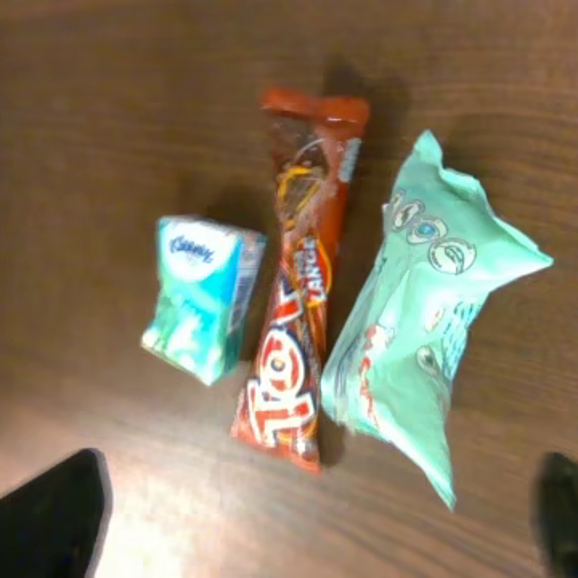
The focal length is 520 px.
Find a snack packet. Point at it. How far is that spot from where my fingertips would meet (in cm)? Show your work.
Where the fingertips would meet: at (316, 478), depth ≈ 9.5 cm
Snack packet: at (317, 126), depth ≈ 22.4 cm
Ahead = object depth - fingertip depth = 22.4 - 9.5 = 12.9 cm
Right of the fingertips ≈ 0.0 cm
Down from the fingertips ≈ -10.4 cm
Total distance = sqrt(ahead^2 + right^2 + down^2) = sqrt(12.9^2 + 0.0^2 + (-10.4)^2) = 16.6 cm
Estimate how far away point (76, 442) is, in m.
0.355
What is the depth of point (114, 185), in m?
0.326
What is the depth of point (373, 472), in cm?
24.5
